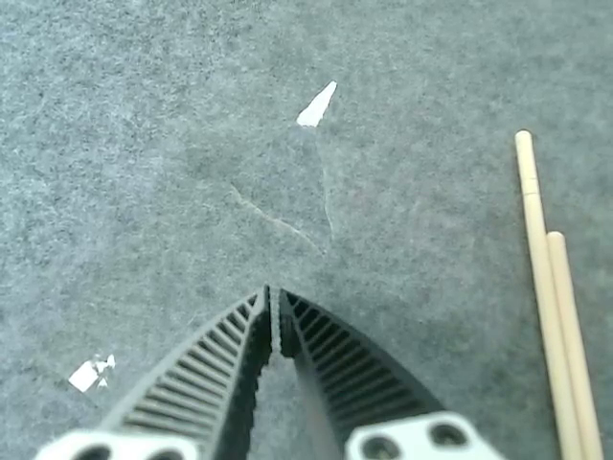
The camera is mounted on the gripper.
From the lens, the spot at pixel <43, 101> is about 184 mm away.
From the lens, the spot at pixel <142, 257> is about 162 mm away.
From the lens, the spot at pixel <444, 221> is about 163 mm away.
From the lens, the spot at pixel <438, 118> is about 175 mm away.
